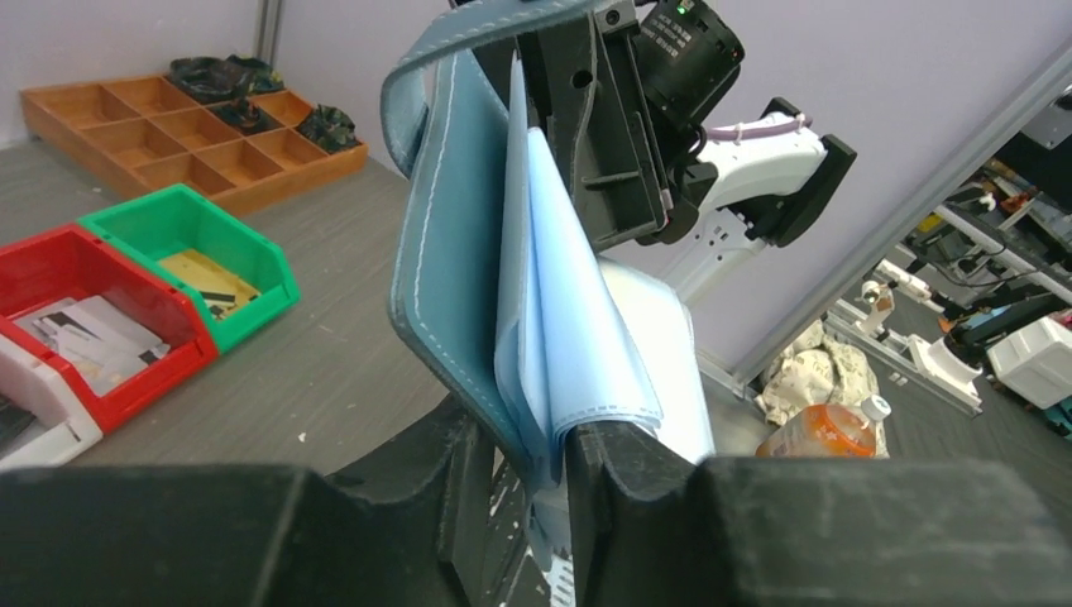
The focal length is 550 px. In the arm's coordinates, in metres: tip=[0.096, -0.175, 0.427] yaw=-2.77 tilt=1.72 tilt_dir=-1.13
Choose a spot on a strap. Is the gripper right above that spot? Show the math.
Strap: pixel (451, 32)
Spot straight below the gripper: below the picture
Error right in the picture ≈ -0.045 m
Error up in the picture ≈ 0.005 m
Picture right, in the arm's axes = (cos(yaw), sin(yaw)) = (cos(-2.77), sin(-2.77)) = (-0.932, -0.363)
Picture up, in the arm's axes = (-sin(yaw), cos(yaw)) = (0.363, -0.932)
Move = error right × picture right + error up × picture up = -0.045 × (-0.932, -0.363) + 0.005 × (0.363, -0.932) = (0.044, 0.012) m
Target = tip + move = (0.096, -0.175) + (0.044, 0.012) = (0.140, -0.163) m
Length of the move = √(0.044² + 0.012²) = 0.046 m
Lined up (within 0.02 m)? 0.046 ≥ 0.02, so no
